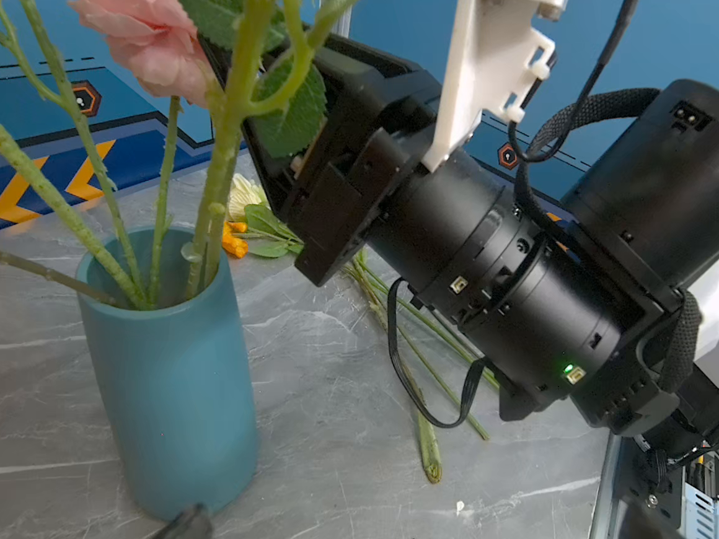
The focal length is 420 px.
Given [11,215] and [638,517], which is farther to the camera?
[11,215]

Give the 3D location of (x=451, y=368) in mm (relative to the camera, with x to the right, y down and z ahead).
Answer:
(116, 115, 501)

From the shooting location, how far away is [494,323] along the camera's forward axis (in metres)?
0.164

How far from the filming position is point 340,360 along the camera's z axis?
0.487 metres

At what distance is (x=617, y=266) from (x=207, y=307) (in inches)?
7.90

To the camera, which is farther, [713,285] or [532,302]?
[713,285]

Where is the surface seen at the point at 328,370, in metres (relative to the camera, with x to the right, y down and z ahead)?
(-0.032, 0.107, 0.475)

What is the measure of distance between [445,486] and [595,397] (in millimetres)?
256

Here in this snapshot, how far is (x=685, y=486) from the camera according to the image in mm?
425

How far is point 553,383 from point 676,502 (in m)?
0.412

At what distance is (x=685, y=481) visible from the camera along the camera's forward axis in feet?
1.410

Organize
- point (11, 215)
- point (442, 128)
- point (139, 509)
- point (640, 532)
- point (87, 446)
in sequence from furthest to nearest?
point (11, 215)
point (87, 446)
point (139, 509)
point (442, 128)
point (640, 532)

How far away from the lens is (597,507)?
0.397 meters

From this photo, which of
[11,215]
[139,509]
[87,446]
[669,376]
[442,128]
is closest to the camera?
[442,128]

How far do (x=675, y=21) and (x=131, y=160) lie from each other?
31.51 inches

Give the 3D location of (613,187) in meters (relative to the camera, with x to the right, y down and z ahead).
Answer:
(0.096, -0.029, 0.145)

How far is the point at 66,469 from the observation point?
0.371 metres

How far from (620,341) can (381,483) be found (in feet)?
0.965

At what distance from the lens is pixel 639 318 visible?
6.06 inches

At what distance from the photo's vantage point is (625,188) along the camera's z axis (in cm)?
14.2

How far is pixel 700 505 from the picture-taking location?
0.411 m

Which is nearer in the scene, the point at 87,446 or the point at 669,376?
the point at 669,376

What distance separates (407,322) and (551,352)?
0.391 meters
